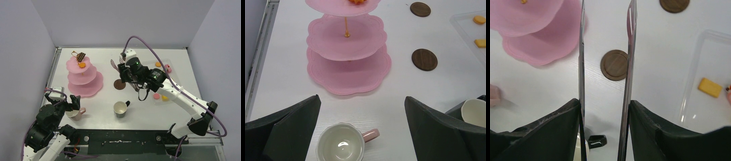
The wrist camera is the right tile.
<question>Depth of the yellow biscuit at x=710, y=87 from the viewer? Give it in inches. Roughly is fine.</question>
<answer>16in.</answer>
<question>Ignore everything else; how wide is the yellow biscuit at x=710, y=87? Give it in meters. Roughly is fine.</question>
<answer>0.04m.</answer>
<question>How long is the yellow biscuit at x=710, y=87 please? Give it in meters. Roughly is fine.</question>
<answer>0.06m.</answer>
